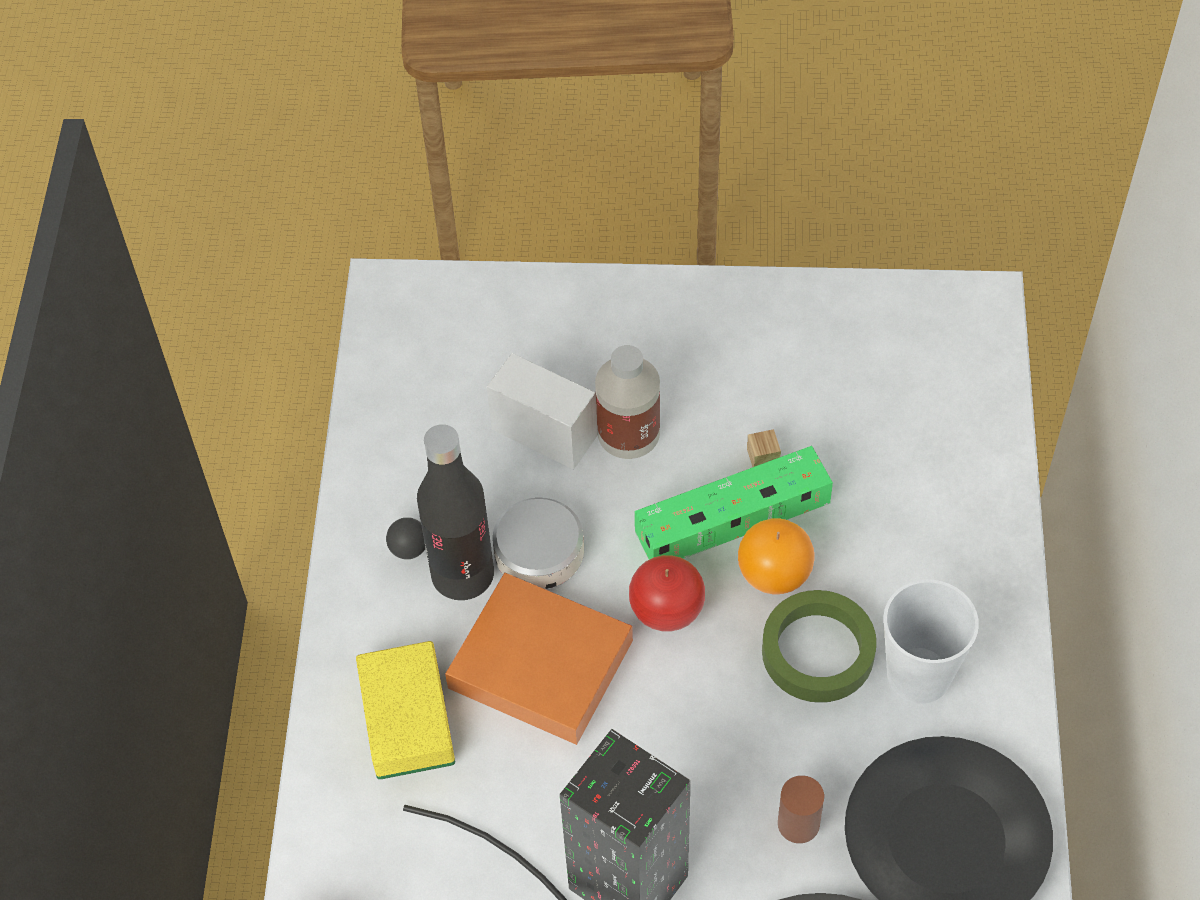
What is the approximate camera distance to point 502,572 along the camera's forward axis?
2005 mm

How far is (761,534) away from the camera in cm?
195.7

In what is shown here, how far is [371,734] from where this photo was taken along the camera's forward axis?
1886mm

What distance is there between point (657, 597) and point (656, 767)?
273 millimetres

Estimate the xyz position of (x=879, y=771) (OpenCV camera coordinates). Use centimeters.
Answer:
(24.6, 28.3, 187.7)

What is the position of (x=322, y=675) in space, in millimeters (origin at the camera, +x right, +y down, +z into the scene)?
(-255, 207, 1960)

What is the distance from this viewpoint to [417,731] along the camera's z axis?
1886 mm

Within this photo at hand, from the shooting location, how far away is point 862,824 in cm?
185.3

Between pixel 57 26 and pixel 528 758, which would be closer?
pixel 528 758

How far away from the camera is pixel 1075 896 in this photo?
7.520 feet

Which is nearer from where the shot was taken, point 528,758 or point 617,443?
point 528,758

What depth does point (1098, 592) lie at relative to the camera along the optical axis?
2.203 meters

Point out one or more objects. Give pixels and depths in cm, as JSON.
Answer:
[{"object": "cup", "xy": [929, 635], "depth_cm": 193.8}, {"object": "cylinder", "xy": [800, 809], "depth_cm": 181.2}]

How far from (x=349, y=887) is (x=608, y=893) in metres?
0.234

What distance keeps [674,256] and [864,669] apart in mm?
1370

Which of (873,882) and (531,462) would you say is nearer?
(873,882)

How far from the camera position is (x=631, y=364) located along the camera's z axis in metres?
1.986

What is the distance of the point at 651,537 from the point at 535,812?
0.919 feet
